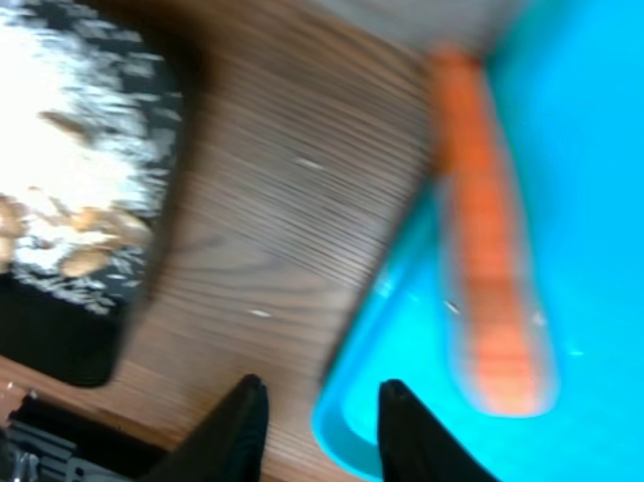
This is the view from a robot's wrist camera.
Compare the point at x=134, y=420 with the point at x=214, y=279: which one is closer to the camera?
point at x=214, y=279
Compare the point at x=99, y=49 with the point at x=72, y=335: which one is closer to the camera?
point at x=99, y=49
Compare the point at x=640, y=79 with the point at x=126, y=326: which one is closer to the camera?
point at x=640, y=79
How far off is the point at x=285, y=272 from whoever took this picture, in millimeters?
218
Find the real distance, not the image one, between the point at x=640, y=79 and the point at x=214, y=279. Give it in millimeters.
197
